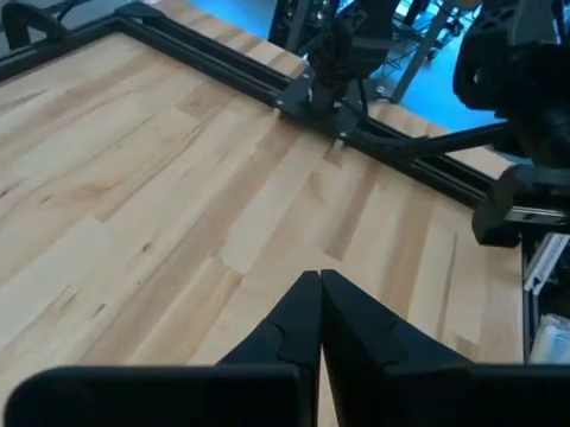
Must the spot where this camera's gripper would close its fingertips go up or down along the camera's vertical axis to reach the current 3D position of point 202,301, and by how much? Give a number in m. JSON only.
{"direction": "down", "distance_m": 0.066}

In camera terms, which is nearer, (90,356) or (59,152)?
(90,356)

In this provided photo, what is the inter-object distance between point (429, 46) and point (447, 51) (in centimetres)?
169.5

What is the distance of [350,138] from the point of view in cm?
59.4

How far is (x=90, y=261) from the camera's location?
0.372m

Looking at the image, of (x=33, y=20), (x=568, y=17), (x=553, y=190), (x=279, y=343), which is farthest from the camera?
(x=33, y=20)

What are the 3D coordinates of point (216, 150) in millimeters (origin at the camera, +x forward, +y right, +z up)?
(520, -92, 85)

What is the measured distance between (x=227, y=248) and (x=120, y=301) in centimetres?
12.1

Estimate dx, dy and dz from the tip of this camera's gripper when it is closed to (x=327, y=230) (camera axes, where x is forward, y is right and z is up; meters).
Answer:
(0.369, 0.042, -0.001)

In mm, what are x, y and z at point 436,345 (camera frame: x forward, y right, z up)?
(64, 25, -22)

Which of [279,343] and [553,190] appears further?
[553,190]

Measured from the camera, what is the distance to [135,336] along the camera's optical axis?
339mm

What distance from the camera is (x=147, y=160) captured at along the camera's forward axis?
0.477m

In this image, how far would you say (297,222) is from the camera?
18.70 inches

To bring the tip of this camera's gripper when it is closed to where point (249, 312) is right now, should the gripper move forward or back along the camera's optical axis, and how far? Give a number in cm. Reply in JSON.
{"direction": "forward", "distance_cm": 27.2}

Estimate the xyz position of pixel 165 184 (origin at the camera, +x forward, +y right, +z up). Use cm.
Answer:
(45.9, -14.2, 3.5)

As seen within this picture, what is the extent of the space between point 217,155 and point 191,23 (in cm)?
35.6

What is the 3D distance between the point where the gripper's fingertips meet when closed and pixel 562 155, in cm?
23.5

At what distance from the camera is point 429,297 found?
0.452 meters

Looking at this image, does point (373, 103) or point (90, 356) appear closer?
point (90, 356)

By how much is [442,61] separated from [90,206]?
3.190 metres

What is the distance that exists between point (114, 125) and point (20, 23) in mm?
230

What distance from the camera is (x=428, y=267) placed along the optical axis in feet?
1.584

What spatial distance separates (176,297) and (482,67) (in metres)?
0.341

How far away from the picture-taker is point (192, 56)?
0.632m

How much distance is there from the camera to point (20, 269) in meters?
0.350

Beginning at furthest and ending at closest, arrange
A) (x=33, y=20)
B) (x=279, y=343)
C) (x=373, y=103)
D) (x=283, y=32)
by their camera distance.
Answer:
1. (x=283, y=32)
2. (x=373, y=103)
3. (x=33, y=20)
4. (x=279, y=343)
